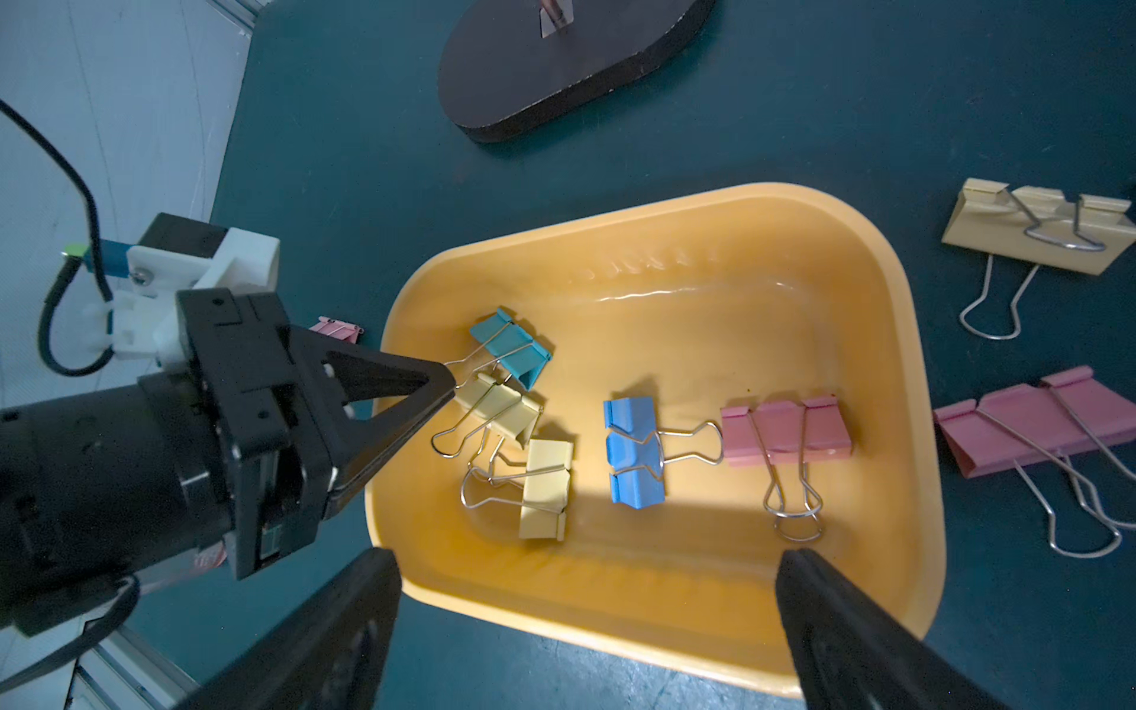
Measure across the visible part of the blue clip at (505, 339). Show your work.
Actual size ≈ 5.1 cm
Edges: (486, 319), (539, 373)
Size in pixels = √((539 - 486)² + (373 - 319)²) = 76 px
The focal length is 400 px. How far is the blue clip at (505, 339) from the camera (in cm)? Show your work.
Depth = focal length × actual size / size in pixels = 400 × 5.1 / 76 = 26.8 cm
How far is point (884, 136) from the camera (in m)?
0.206
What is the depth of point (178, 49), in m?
0.488
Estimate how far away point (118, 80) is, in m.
0.448
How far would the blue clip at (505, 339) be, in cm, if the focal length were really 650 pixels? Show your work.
Depth = focal length × actual size / size in pixels = 650 × 5.1 / 76 = 43.6 cm
